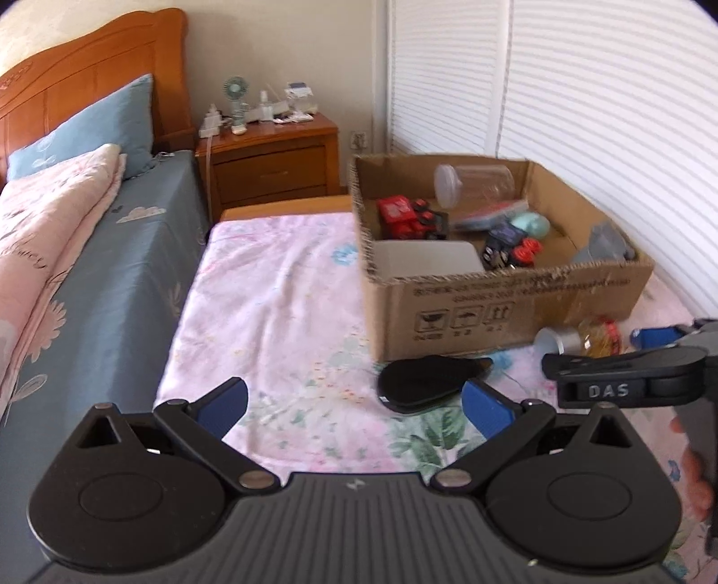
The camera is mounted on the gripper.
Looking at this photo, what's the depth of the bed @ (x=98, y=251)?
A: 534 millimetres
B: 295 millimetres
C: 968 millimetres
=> A: 534 millimetres
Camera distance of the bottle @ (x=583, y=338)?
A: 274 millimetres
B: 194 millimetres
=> B: 194 millimetres
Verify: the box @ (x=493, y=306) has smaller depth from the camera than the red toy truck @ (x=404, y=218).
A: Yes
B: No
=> A: Yes
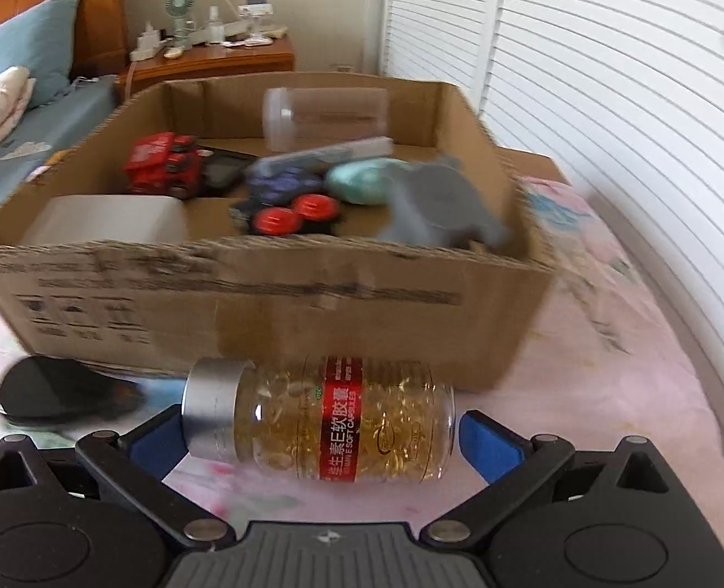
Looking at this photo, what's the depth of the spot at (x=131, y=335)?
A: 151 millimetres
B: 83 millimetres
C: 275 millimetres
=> A: 151 millimetres
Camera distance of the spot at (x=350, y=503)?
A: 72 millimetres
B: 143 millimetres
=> B: 143 millimetres
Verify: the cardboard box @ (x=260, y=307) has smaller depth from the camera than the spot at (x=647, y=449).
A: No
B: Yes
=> A: No
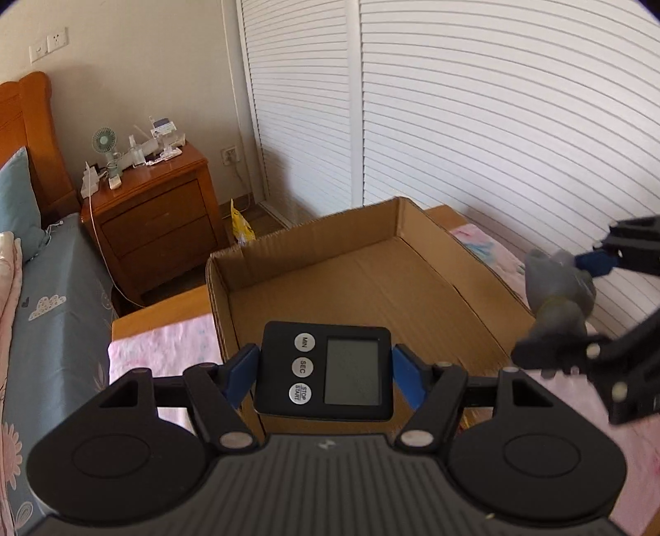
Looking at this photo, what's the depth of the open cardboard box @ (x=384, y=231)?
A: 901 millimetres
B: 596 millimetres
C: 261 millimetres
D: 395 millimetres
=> D: 395 millimetres
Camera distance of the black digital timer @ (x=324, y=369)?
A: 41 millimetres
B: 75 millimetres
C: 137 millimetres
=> C: 137 millimetres
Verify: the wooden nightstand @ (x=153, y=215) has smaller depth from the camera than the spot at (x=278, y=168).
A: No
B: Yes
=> B: Yes
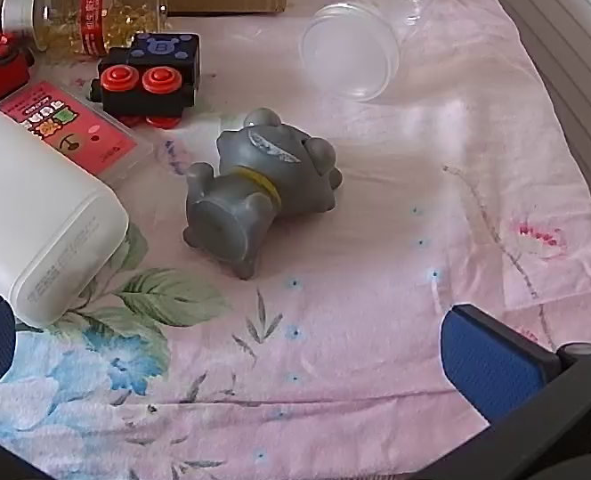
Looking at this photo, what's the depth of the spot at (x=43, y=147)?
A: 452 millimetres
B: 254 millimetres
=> B: 254 millimetres
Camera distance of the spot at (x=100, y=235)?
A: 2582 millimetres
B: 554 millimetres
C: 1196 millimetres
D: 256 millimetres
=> D: 256 millimetres
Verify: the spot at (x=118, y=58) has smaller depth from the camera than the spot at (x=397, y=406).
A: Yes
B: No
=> B: No
